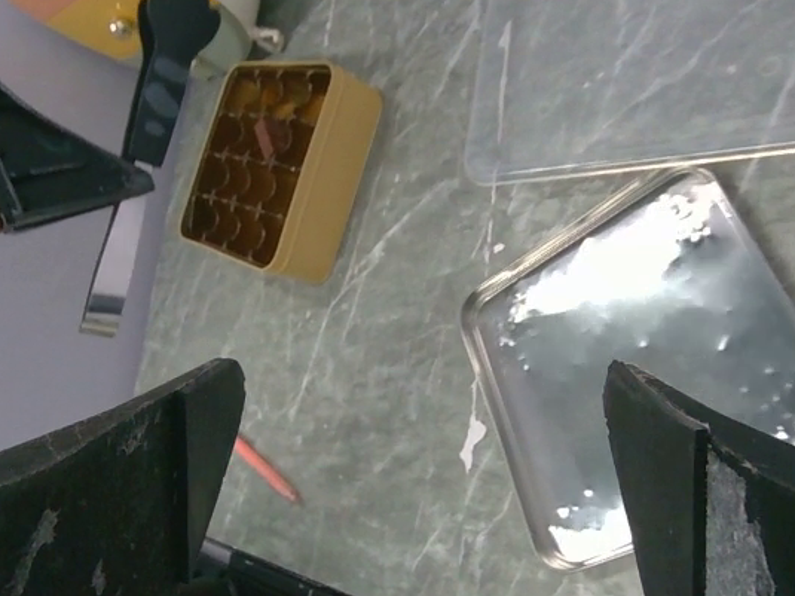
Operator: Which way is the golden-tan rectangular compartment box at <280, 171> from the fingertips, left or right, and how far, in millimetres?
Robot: left 139
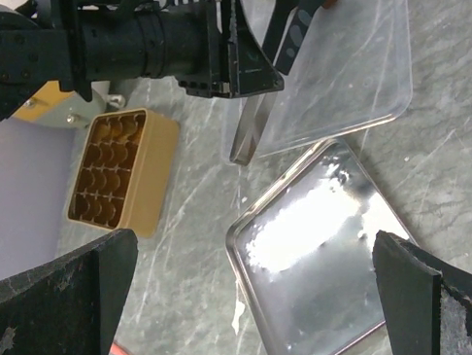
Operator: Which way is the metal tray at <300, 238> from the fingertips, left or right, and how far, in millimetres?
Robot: right 37
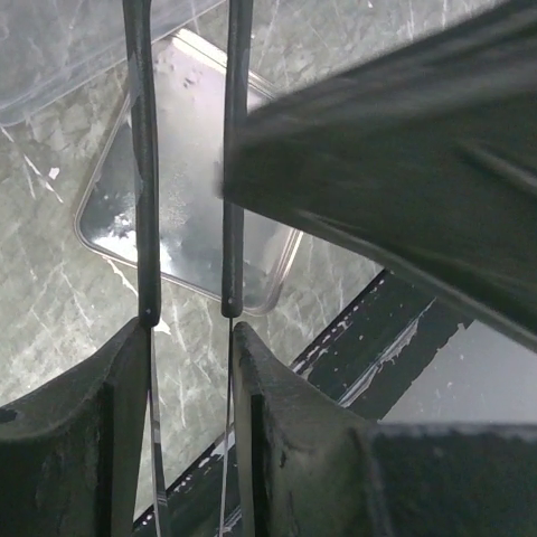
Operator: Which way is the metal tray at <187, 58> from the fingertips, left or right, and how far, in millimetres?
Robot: left 16
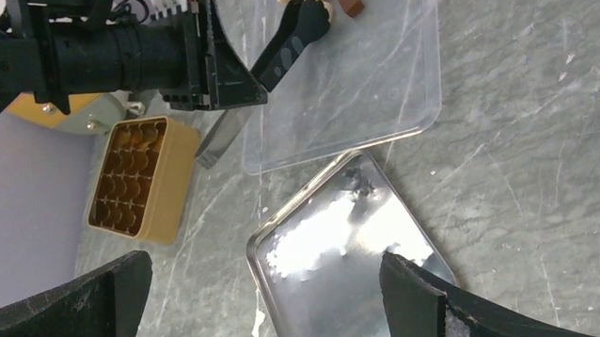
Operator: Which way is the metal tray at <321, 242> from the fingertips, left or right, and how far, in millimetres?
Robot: right 47
